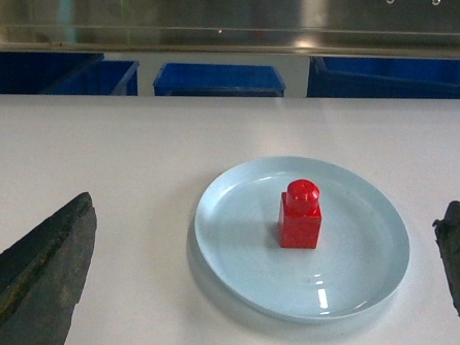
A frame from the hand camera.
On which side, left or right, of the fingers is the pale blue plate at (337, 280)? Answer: The answer is right.
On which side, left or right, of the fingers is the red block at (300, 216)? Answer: The answer is right.
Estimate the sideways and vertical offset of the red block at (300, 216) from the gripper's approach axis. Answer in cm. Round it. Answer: Move 5 centimetres right and 17 centimetres down.
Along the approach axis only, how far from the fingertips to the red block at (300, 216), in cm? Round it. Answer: Around 17 centimetres to go.
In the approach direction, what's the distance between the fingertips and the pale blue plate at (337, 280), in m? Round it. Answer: Around 0.14 metres to go.
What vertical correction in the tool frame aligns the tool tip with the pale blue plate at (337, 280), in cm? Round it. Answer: Move 20 centimetres down.
